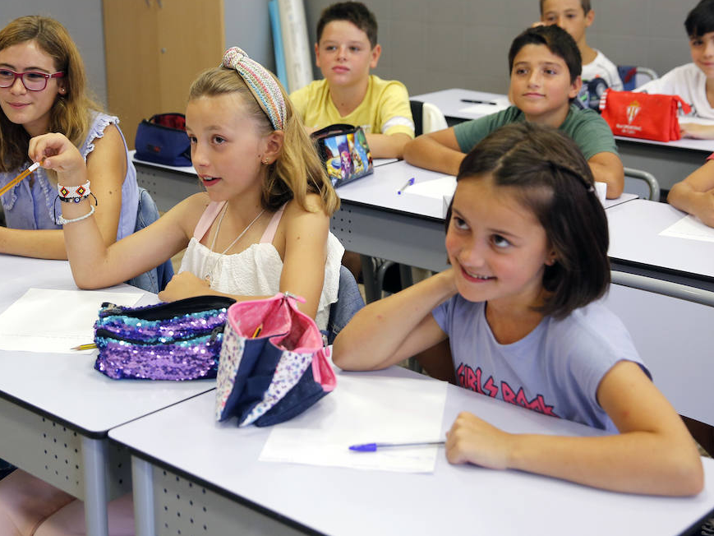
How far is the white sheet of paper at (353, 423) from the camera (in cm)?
144.8
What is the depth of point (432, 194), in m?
2.855
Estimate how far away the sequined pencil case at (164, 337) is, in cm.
162.1
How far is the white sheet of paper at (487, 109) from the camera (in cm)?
424.6
